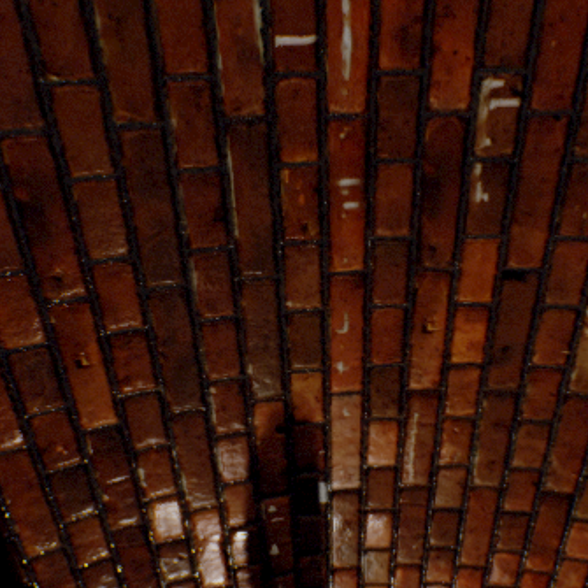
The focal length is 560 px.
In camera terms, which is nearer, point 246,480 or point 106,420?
point 106,420

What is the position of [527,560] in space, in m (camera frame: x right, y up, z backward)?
(0.67, -0.77, -1.54)

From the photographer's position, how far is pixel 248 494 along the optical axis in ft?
4.70

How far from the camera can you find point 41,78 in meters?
0.95

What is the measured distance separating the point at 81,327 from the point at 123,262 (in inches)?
6.4

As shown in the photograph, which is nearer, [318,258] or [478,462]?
[318,258]

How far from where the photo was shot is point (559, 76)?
100 centimetres

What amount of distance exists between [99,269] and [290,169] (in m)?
0.41

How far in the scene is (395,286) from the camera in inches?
47.3

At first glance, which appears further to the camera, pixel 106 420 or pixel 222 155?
pixel 106 420

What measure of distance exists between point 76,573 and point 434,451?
944 mm

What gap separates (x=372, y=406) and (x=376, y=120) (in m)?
0.66

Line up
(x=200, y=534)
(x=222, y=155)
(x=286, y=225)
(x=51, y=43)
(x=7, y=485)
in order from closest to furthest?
1. (x=51, y=43)
2. (x=222, y=155)
3. (x=286, y=225)
4. (x=7, y=485)
5. (x=200, y=534)

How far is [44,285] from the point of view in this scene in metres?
1.09

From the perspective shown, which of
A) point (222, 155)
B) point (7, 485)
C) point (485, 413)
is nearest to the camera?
point (222, 155)

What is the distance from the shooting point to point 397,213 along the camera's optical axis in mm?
1130

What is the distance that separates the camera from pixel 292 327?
1235mm

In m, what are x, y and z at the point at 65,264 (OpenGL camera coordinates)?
(-0.42, 0.05, -1.08)

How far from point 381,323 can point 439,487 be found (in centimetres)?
53

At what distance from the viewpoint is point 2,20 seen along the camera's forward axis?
91 cm

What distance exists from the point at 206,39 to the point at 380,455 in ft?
3.34

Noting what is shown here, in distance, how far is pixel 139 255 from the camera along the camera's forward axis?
1113 mm

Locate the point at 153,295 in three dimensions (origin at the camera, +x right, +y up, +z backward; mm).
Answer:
(-280, -7, -1154)
